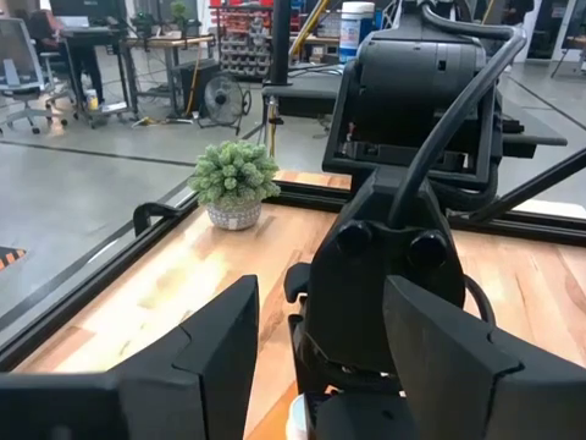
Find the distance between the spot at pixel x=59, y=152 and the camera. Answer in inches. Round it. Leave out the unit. 137
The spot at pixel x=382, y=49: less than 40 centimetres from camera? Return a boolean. true
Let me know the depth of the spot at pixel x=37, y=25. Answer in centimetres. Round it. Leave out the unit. 354
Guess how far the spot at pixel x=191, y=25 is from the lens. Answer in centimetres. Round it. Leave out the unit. 391
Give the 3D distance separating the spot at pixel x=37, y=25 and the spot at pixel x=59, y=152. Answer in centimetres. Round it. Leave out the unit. 120
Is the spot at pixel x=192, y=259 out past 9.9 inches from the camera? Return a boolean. true
